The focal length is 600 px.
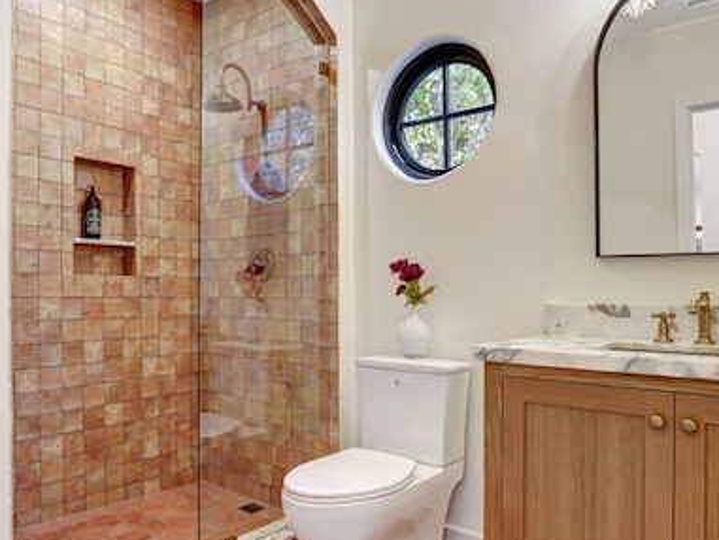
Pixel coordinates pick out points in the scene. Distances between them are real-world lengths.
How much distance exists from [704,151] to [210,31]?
1878mm

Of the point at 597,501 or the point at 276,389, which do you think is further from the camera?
the point at 276,389

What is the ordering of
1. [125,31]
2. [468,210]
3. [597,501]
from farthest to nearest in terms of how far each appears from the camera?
[125,31], [468,210], [597,501]

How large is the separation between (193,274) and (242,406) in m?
1.01

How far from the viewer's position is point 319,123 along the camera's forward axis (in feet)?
8.72

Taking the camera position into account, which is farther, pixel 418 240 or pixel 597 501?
pixel 418 240

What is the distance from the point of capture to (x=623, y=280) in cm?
202

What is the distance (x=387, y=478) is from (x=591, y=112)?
4.63 ft

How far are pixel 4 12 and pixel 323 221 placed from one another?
138 cm

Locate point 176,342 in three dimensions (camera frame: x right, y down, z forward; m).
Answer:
(-0.98, 0.39, 3.19)

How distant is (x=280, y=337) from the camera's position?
256cm

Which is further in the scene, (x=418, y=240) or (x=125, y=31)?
(x=125, y=31)

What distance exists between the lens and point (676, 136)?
1.94 metres

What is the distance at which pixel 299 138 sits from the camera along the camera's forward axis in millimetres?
2626

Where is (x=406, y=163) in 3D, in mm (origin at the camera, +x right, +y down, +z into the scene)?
(206, -469, 2690)

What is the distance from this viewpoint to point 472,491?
2324mm

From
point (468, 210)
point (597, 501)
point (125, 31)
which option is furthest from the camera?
point (125, 31)

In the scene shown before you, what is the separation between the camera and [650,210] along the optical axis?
1975 mm

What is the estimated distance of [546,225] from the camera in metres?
2.18

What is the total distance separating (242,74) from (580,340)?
5.61 feet

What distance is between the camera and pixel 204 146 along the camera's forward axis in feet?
8.34

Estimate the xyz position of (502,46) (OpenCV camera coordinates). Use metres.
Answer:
(0.54, -0.84, 2.31)

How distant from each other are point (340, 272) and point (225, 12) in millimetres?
1179
